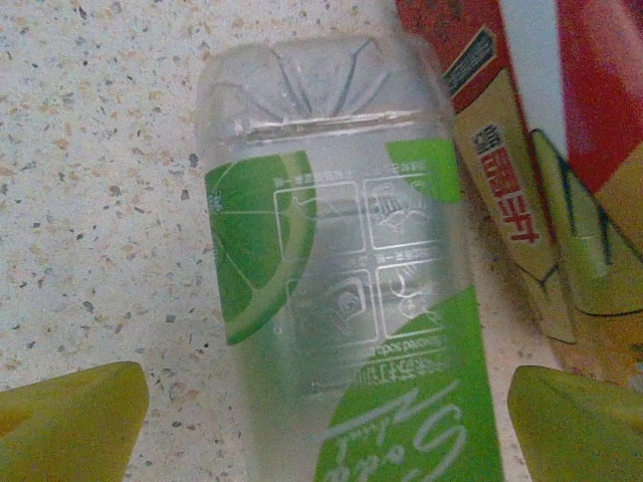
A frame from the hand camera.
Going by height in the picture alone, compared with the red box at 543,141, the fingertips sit lower.
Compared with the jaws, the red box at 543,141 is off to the right.
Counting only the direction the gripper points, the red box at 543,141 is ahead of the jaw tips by 2.2 cm.
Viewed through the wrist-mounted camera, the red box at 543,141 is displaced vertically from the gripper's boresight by 5.3 cm up.
